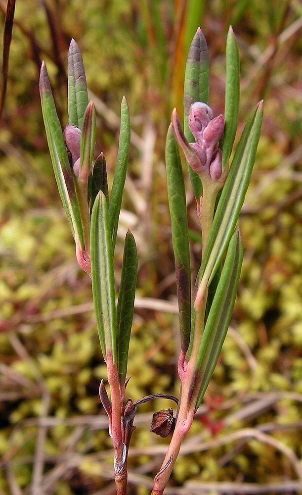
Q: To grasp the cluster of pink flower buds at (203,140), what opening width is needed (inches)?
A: Roughly 0.2in
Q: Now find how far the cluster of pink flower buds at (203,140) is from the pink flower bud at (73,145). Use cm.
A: Roughly 1.8cm
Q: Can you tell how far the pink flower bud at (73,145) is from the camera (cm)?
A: Roughly 9.3cm
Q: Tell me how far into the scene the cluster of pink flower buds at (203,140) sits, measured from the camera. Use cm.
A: Roughly 8.9cm
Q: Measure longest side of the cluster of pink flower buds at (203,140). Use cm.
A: Roughly 1.1cm
